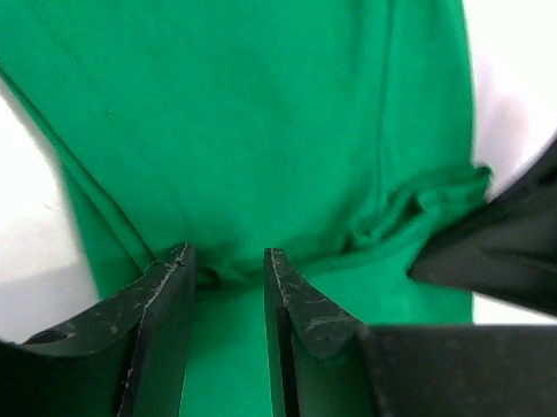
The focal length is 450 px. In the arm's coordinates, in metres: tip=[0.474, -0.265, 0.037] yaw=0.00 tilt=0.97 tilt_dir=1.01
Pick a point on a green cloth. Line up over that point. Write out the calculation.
Green cloth: at (244, 90)
Spot straight below the gripper: (213, 253)
Error right in the image ≈ 0.012 m
Error up in the image ≈ 0.056 m
Image right, in the arm's axes = (cos(yaw), sin(yaw)) = (cos(0.00), sin(0.00)) = (1.000, 0.000)
Image up, in the arm's axes = (-sin(yaw), cos(yaw)) = (0.000, 1.000)
Move = error right · image right + error up · image up = 0.012 · (1.000, 0.000) + 0.056 · (0.000, 1.000) = (0.012, 0.056) m
New position = tip + move = (0.474, -0.265) + (0.012, 0.056) = (0.486, -0.209) m
Distance to move = √(0.012² + 0.056²) = 0.057 m
Lined up before moving (within 0.02 m)? 0.057 ≥ 0.02, so no
